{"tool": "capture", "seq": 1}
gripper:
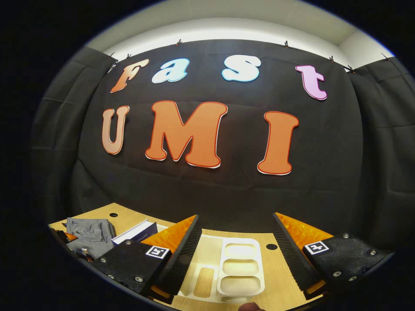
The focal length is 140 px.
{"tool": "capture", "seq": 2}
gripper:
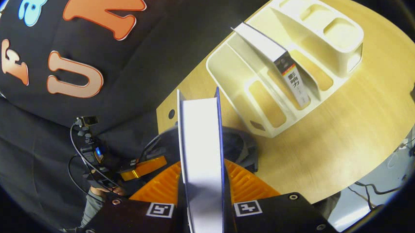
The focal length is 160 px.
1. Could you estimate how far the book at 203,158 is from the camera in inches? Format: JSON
{"value_in": 5.2}
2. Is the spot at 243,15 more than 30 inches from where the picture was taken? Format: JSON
{"value": false}
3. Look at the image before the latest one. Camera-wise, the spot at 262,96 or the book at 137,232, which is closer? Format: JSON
{"value": "book at 137,232"}
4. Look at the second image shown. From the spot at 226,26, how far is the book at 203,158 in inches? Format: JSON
{"value_in": 25.5}
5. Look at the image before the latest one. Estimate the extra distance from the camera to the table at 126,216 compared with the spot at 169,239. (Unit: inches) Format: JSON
{"value_in": 21.2}
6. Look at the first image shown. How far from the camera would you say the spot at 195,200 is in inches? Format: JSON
{"value_in": 23.6}
